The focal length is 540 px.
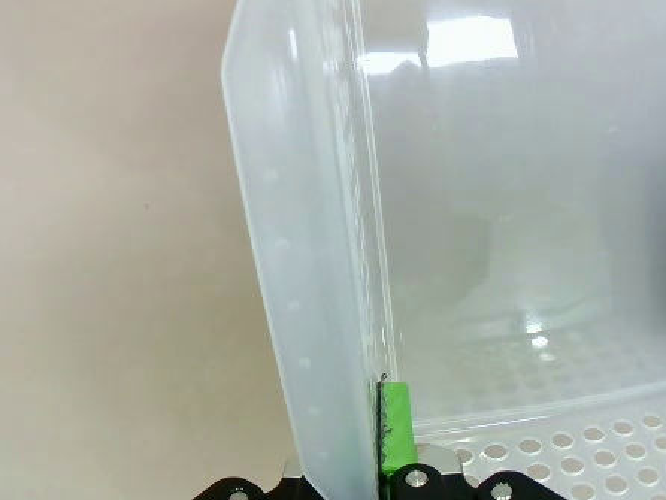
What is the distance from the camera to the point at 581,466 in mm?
183

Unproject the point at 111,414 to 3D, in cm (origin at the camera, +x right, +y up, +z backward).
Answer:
(-11.1, -8.1, -24.5)

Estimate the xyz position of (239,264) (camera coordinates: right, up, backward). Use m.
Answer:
(-0.036, -0.006, -0.205)

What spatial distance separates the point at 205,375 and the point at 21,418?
13.3 cm

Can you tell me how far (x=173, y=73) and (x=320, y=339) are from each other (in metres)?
0.14

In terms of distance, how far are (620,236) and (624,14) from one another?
81 mm

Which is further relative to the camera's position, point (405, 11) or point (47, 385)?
point (47, 385)

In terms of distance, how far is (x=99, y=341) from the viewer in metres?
0.23

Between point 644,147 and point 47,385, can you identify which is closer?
point 644,147

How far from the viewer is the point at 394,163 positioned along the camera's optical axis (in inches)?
7.13

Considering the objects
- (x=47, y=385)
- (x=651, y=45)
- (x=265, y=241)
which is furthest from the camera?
(x=47, y=385)

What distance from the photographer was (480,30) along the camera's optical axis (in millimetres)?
167

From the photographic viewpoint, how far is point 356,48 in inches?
6.68

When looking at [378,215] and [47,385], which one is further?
[47,385]

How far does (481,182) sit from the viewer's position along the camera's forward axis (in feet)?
0.59

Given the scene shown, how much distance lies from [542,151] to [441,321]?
7.4 centimetres

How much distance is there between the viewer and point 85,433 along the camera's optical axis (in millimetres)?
254

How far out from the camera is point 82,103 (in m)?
0.19

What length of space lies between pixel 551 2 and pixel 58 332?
248 mm

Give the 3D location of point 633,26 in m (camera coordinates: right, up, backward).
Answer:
(0.102, 0.077, -0.154)

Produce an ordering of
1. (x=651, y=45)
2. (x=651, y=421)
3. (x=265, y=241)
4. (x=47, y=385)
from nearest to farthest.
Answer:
(x=265, y=241)
(x=651, y=45)
(x=651, y=421)
(x=47, y=385)

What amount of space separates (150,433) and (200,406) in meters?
0.04

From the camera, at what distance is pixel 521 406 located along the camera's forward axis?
0.21 meters
